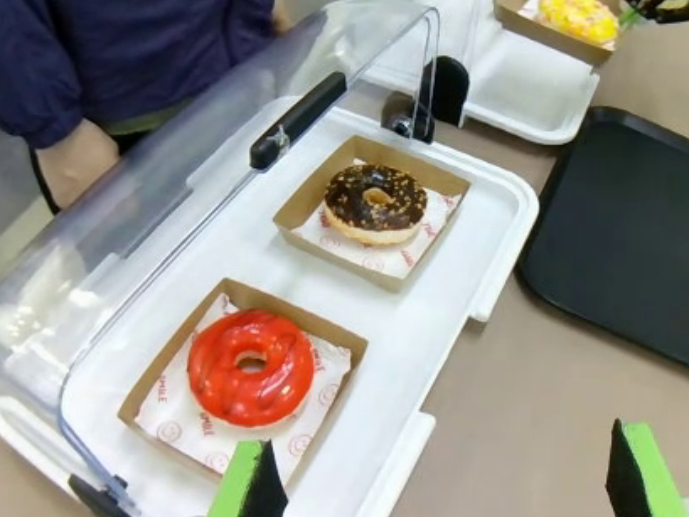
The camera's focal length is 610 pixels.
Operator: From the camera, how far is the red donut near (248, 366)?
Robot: About 44.1 centimetres from the camera.
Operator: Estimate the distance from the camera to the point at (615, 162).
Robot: Depth: 65.5 centimetres.
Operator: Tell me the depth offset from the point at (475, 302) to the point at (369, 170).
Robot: Close to 8.7 centimetres.
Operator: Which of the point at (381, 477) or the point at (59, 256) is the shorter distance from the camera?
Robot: I'd say the point at (59, 256).
